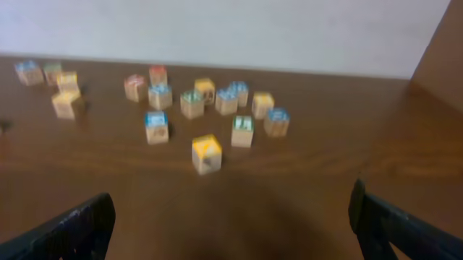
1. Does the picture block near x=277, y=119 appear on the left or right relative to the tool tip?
right
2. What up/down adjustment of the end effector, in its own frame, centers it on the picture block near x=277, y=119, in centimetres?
down 6.7 cm
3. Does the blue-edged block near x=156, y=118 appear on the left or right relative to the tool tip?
left
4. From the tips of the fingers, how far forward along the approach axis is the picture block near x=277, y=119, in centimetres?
~26.6 cm
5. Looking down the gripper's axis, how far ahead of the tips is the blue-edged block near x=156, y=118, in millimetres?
~241 mm
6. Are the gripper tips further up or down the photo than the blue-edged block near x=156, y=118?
down
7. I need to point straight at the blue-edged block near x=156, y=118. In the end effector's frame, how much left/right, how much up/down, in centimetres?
left 10.6 cm, down 5.5 cm
